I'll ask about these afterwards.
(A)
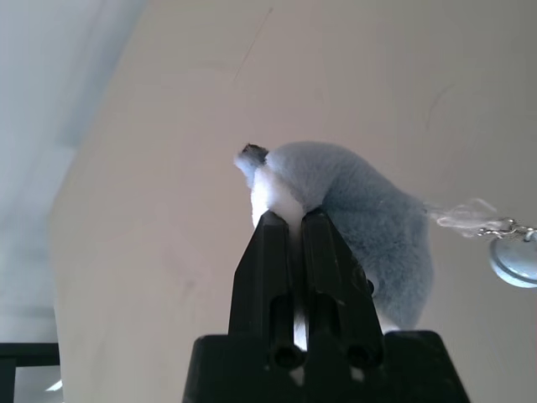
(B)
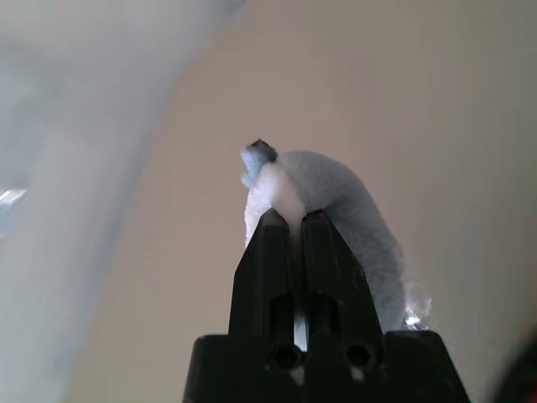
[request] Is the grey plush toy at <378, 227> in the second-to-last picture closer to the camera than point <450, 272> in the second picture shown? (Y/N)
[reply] Y
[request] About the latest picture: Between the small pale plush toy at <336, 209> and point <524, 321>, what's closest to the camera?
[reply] the small pale plush toy at <336, 209>
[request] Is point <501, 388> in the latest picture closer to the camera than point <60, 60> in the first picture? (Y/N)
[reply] Y
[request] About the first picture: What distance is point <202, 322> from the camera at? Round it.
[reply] approximately 30 cm
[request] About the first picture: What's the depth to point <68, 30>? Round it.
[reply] approximately 82 cm
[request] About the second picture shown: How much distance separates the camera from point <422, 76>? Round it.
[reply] approximately 27 cm
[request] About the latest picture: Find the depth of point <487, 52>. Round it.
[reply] approximately 23 cm
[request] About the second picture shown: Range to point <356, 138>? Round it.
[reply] approximately 31 cm
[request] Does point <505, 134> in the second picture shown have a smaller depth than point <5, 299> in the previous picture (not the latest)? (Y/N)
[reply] Y
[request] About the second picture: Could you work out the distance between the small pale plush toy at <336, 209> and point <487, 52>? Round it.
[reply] approximately 20 cm
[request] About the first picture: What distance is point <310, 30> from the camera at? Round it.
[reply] approximately 33 cm
